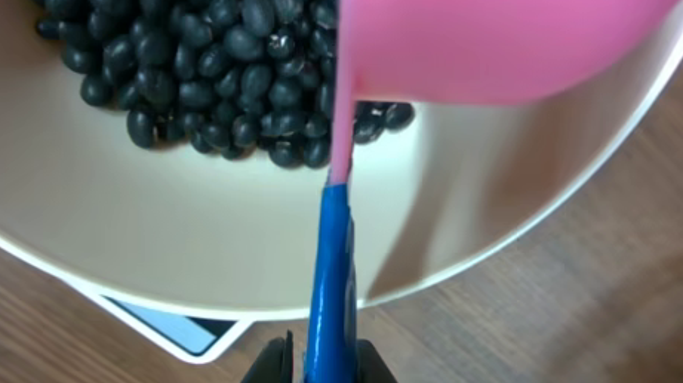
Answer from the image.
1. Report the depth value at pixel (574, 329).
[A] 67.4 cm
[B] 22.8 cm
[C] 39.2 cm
[B] 22.8 cm
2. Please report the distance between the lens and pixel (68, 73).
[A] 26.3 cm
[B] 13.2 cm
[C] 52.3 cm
[B] 13.2 cm
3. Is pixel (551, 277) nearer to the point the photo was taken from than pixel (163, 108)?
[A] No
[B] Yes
[A] No
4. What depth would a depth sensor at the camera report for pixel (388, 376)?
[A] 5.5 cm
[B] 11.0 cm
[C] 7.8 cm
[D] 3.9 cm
[C] 7.8 cm
